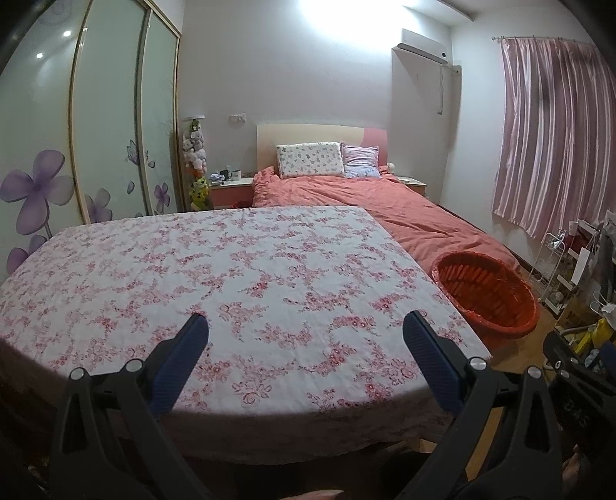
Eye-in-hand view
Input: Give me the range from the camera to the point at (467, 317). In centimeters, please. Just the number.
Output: 30.9
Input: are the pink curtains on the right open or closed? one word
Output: closed
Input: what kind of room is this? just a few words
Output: a bedroom
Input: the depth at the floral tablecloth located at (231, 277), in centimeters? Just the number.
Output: 37.7
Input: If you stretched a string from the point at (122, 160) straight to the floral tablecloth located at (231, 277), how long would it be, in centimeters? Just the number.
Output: 149.1
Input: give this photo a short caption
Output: gripper facing a flowery cloth in a bedroom
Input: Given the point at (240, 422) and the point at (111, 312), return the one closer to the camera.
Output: point at (240, 422)
